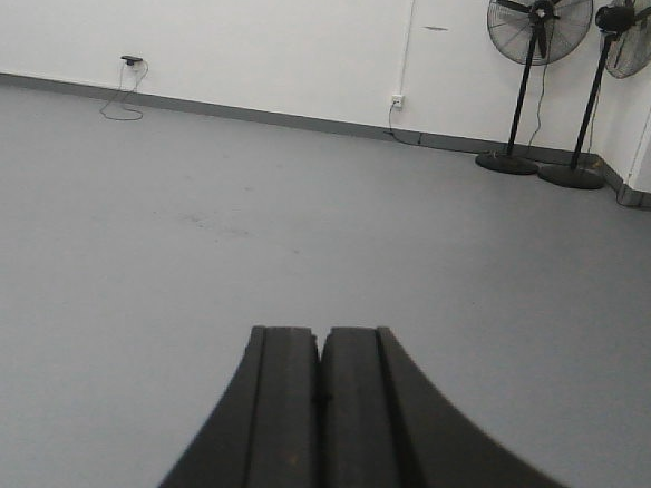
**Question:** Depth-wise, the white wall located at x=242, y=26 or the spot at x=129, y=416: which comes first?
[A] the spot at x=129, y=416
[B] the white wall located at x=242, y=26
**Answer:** A

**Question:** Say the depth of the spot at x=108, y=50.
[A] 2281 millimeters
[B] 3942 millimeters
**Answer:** B

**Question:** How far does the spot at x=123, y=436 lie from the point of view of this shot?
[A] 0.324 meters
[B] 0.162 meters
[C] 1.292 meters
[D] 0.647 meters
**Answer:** C

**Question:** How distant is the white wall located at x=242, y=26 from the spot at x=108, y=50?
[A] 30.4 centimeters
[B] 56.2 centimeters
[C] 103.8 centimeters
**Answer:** C

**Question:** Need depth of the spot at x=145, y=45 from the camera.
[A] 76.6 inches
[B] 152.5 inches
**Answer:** B

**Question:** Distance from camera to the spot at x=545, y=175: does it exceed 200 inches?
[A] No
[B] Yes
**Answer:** A

